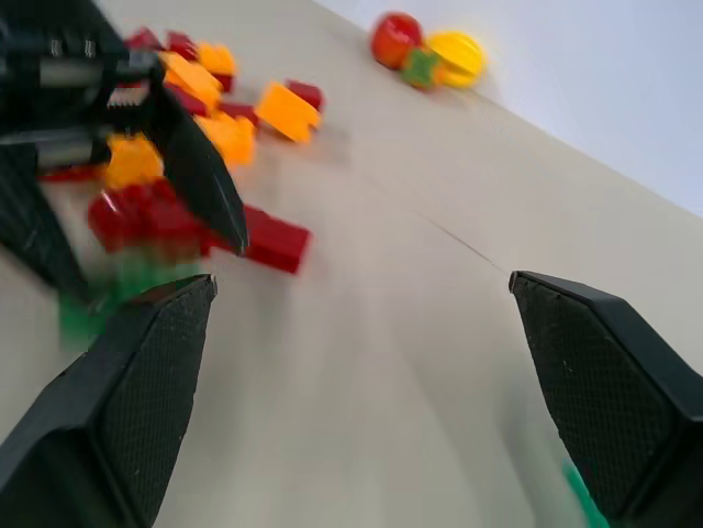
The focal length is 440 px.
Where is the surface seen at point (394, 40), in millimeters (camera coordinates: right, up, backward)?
(67, 294, -569)

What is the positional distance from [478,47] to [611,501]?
2.166 feet

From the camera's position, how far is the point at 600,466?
6.9cm

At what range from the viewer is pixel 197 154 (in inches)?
6.52

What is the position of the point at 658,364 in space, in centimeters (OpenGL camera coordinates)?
(4.6, -1.5, -6.2)

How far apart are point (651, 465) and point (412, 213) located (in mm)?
298

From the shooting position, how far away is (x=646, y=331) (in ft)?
0.223

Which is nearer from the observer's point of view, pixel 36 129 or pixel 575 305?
pixel 575 305

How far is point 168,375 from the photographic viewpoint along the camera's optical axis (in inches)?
2.92

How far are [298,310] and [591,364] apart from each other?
182mm

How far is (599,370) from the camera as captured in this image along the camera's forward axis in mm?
69

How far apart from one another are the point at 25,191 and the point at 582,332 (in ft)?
0.463

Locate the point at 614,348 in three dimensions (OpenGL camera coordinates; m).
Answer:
(0.042, -0.013, -0.066)

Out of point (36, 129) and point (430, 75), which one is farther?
point (430, 75)

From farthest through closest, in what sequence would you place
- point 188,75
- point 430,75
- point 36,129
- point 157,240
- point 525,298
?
point 430,75 > point 188,75 > point 157,240 > point 36,129 > point 525,298

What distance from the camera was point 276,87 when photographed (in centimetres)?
33.9

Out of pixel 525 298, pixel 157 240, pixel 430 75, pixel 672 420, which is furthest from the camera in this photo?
pixel 430 75

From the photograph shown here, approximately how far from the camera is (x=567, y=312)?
7.8 cm

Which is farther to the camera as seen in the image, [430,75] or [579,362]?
[430,75]

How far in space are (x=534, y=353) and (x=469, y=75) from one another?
0.619 m

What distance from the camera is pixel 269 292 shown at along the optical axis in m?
0.245

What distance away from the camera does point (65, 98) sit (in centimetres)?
14.4

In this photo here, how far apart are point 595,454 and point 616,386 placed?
13 millimetres
